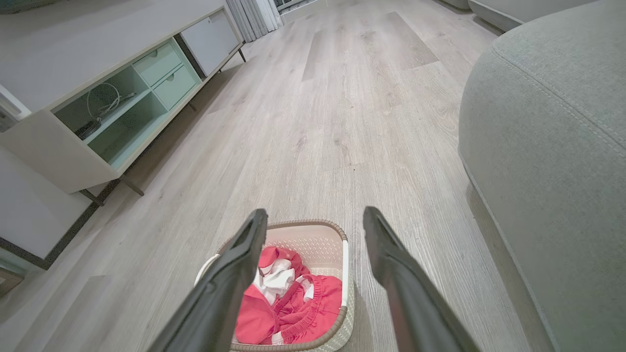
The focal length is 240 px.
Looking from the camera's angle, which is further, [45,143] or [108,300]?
[45,143]

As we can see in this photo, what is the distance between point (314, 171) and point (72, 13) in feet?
4.824

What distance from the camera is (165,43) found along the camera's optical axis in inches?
59.04

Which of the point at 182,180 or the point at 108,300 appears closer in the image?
the point at 108,300

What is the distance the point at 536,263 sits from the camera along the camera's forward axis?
29.3 centimetres

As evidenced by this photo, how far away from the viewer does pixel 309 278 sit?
0.521m

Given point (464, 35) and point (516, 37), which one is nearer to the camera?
point (516, 37)

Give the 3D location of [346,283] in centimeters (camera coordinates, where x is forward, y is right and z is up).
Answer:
(38.1, 5.4, -17.0)

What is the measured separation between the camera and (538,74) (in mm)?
281

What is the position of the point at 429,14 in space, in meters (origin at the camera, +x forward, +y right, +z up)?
(1.641, 0.802, 1.103)

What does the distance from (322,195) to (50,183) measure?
1382 millimetres

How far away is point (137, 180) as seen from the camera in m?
1.408

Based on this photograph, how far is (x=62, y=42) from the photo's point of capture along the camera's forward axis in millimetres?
1076

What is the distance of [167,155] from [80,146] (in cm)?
55.8

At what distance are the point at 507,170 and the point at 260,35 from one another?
361.3 cm

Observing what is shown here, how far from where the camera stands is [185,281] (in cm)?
72.3

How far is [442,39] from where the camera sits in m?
1.282

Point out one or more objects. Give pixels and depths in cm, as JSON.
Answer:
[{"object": "low cabinet", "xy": [112, 107], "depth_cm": 127.4}]
